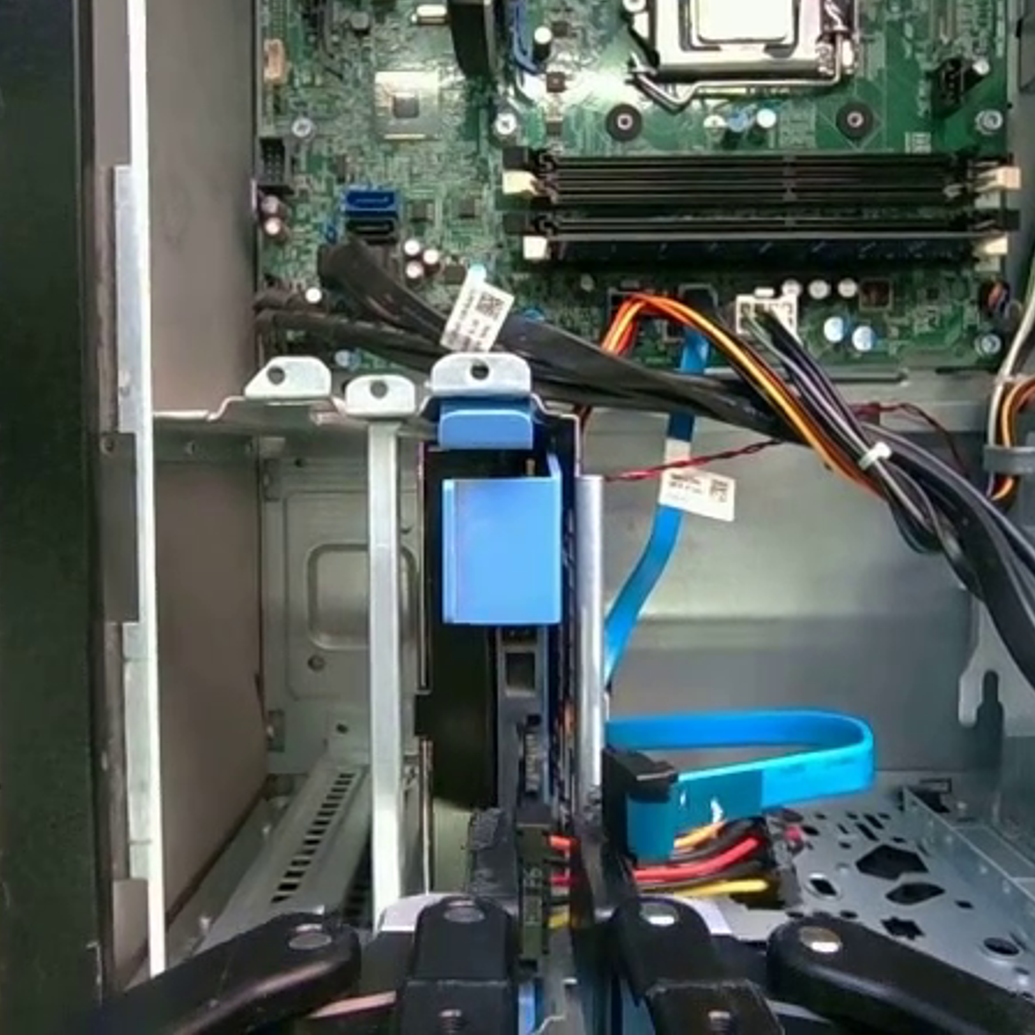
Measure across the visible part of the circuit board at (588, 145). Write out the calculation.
True size ≈ 23.7 cm
Edge pixels: (269, 145), (1006, 145)
Size in pixels = 1006 − 269 = 737 px
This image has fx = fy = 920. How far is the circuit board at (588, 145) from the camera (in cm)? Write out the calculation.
Distance = focal length × true size / size in pixels = 920 × 23.7 / 737 = 29.6 cm
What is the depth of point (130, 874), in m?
0.156
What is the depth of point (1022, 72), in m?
0.301
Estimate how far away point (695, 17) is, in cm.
29.1
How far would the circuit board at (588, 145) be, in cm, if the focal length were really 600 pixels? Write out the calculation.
Distance = focal length × true size / size in pixels = 600 × 23.7 / 737 = 19.3 cm
